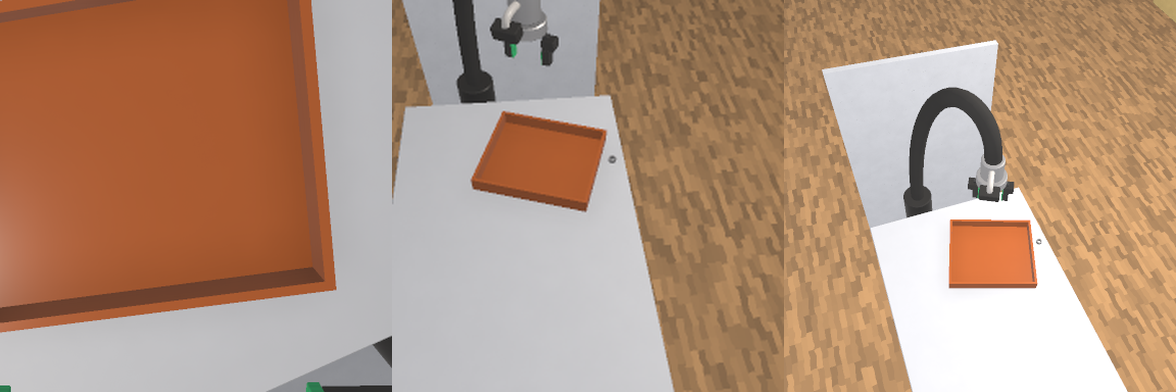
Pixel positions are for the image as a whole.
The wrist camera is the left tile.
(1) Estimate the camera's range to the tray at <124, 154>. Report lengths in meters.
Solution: 0.343
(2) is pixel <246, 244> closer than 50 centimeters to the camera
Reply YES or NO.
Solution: YES.
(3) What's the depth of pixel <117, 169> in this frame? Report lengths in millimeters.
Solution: 344
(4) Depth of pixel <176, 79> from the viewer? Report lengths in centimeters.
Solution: 33.5
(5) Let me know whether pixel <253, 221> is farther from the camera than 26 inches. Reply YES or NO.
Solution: NO.
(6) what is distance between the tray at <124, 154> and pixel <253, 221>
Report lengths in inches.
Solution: 4.0
